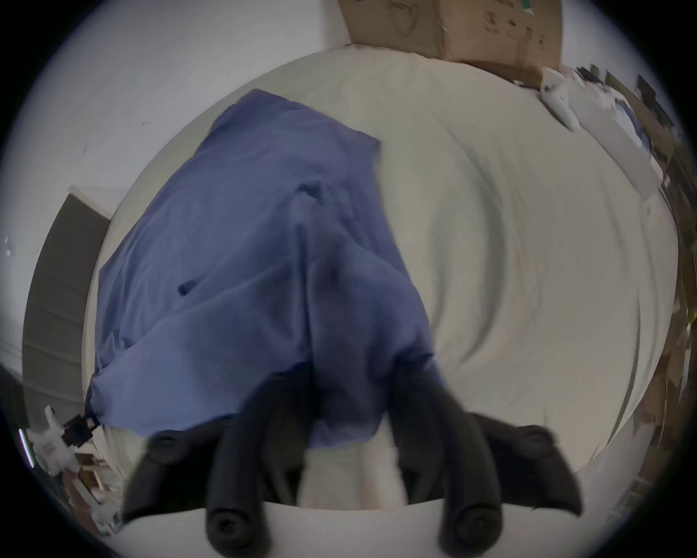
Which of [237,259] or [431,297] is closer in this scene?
[431,297]

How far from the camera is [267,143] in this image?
18.0 centimetres

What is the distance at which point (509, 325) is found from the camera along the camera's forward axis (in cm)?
8.9

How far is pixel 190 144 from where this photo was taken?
31.8cm

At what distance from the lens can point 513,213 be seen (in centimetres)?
10.7

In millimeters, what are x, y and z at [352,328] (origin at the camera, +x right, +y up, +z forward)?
(2, -26, 109)

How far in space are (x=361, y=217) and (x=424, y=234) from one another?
42 millimetres

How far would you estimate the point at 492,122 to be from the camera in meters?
0.14

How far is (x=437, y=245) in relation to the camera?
112 mm

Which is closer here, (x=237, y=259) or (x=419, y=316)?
(x=419, y=316)

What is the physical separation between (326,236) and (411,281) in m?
0.06

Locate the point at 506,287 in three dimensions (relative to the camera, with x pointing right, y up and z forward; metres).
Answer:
(0.090, -0.004, 0.095)

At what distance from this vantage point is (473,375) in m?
0.09

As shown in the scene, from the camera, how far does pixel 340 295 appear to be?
115mm

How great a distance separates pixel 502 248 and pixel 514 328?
4.8 cm

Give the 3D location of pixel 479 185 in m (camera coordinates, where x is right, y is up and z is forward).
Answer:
(0.094, 0.067, 0.118)

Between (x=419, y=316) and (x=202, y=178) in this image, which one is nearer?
(x=419, y=316)

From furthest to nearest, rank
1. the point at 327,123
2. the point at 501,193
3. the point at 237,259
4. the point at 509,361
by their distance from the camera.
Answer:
the point at 327,123 → the point at 237,259 → the point at 501,193 → the point at 509,361

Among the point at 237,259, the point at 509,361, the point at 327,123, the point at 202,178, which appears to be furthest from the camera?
the point at 202,178

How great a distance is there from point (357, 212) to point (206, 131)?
46.9 cm

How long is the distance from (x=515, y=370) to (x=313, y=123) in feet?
0.87

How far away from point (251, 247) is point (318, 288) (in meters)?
0.07

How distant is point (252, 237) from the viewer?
147 millimetres
